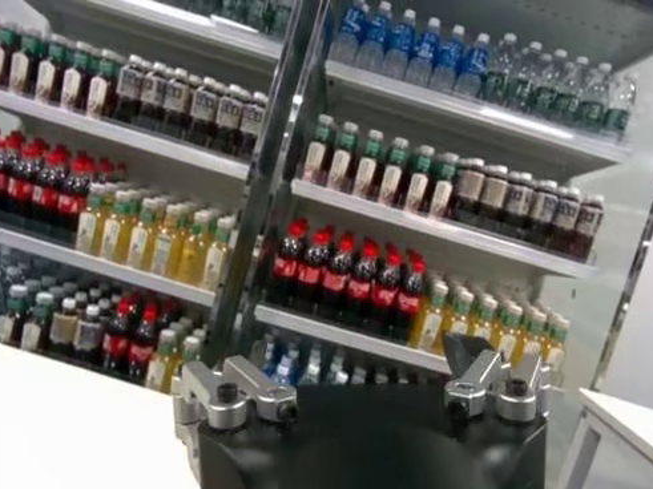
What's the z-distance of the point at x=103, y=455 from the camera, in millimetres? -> About 381 mm.
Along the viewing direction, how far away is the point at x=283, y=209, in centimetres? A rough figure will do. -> Estimated at 119 cm.
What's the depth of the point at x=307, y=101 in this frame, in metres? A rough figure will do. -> Close to 1.12 m.
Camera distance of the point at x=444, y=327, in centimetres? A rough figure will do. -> Around 122 cm.
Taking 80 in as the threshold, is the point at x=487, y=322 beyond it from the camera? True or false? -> false
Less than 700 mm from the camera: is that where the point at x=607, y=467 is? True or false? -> false
